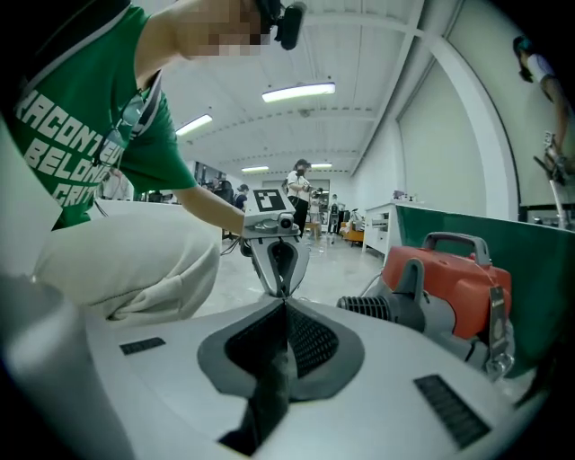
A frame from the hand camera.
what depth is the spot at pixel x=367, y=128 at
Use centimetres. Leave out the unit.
261.2
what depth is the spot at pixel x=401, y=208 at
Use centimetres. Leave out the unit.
71.2
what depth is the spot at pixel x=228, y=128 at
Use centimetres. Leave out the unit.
292.7
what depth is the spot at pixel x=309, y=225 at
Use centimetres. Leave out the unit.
324.8
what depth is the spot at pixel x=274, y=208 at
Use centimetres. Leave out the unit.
23.7
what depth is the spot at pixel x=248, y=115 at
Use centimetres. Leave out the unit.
250.3
